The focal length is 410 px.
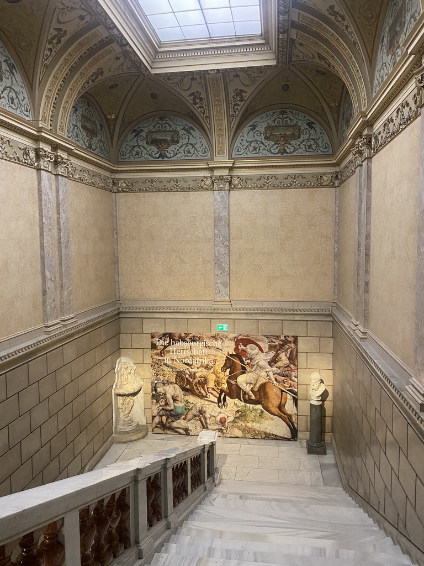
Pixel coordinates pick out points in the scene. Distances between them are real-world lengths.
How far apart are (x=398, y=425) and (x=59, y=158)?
7.15 meters

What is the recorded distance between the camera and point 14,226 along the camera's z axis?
6.73 meters

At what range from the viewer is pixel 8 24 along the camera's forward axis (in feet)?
20.8

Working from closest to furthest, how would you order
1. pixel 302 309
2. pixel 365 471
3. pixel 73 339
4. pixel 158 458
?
pixel 158 458 → pixel 365 471 → pixel 73 339 → pixel 302 309

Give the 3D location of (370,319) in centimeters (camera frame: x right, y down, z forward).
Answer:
(255, 59, 661)

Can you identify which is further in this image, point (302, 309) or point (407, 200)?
point (302, 309)

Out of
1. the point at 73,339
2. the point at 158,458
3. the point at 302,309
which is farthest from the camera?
the point at 302,309

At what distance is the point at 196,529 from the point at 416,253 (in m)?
3.82

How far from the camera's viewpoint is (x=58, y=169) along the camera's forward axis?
7.87m

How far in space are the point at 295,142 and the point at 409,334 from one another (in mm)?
7145

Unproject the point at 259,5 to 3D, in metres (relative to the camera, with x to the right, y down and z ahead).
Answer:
(0.82, -4.74, 7.02)

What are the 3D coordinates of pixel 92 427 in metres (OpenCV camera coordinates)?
(-2.74, 3.30, 9.40)

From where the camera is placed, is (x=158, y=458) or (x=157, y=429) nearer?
(x=158, y=458)

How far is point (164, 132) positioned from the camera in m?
10.8

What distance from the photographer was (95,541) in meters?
2.98

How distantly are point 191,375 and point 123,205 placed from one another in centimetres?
483

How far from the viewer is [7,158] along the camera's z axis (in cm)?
654

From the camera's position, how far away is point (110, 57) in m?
7.83

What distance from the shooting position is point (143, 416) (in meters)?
11.2

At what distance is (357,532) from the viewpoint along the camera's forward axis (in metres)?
4.87

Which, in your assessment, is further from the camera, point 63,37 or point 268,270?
point 268,270

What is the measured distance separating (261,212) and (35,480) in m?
7.57

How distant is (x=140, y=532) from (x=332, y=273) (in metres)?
8.08
